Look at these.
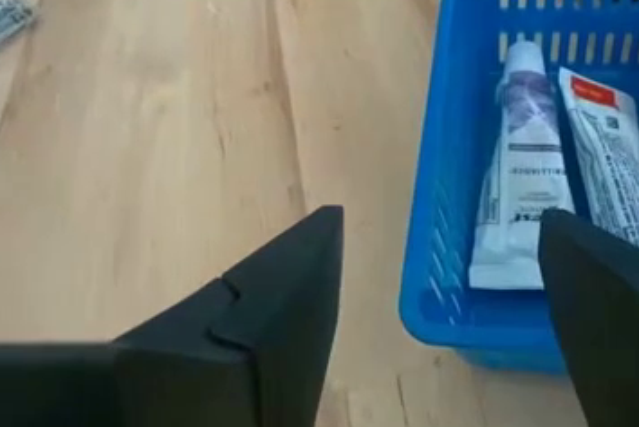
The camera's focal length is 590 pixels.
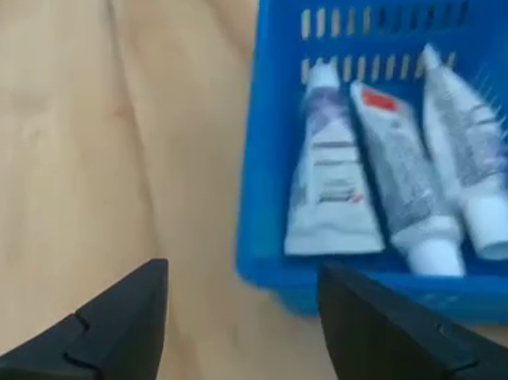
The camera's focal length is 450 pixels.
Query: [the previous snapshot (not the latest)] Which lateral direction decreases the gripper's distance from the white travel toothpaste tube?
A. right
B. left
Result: A
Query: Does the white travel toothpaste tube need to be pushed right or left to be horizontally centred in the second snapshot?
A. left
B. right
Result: A
